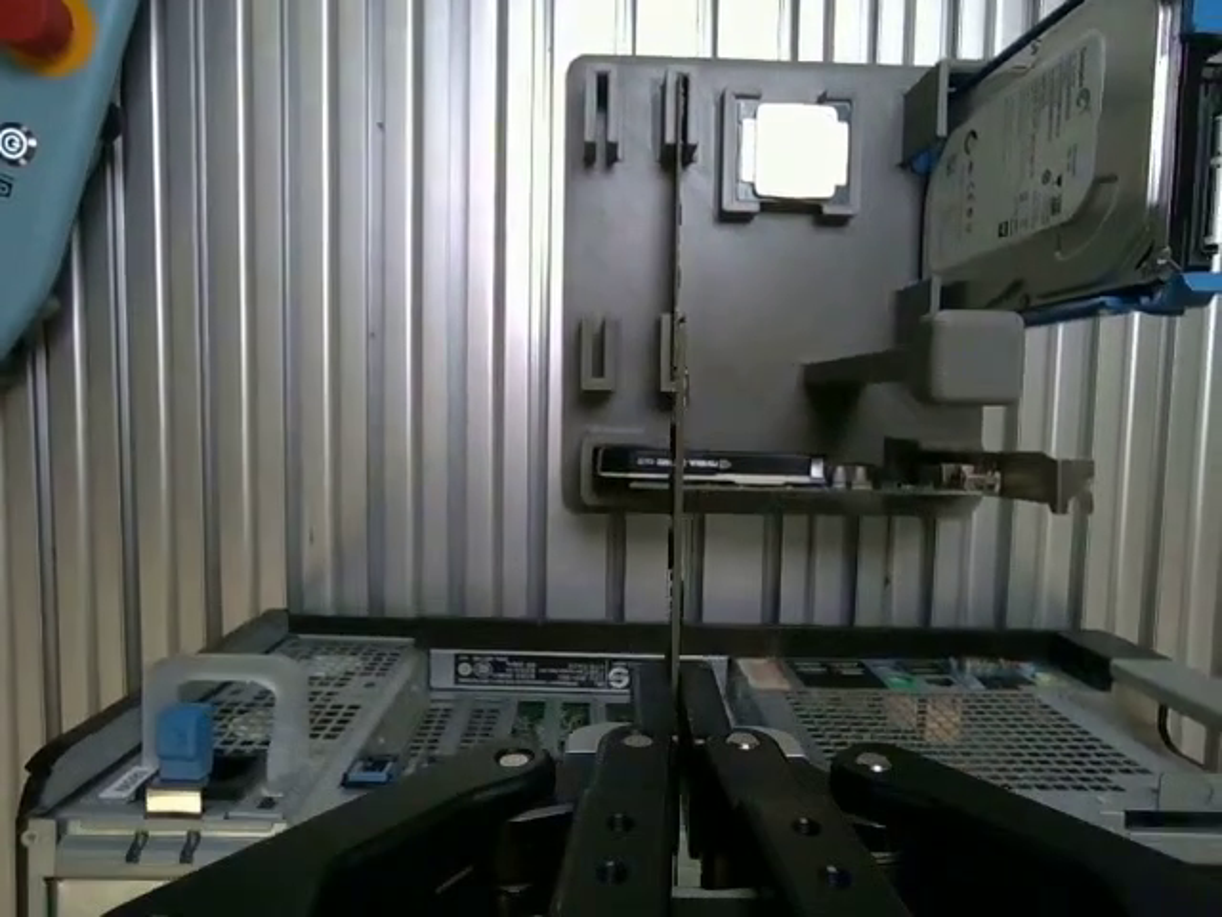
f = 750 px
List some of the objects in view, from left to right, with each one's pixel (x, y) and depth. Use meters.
- gray plastic mounting board: [766, 295], 0.359 m
- silver cpu chip: [789, 151], 0.341 m

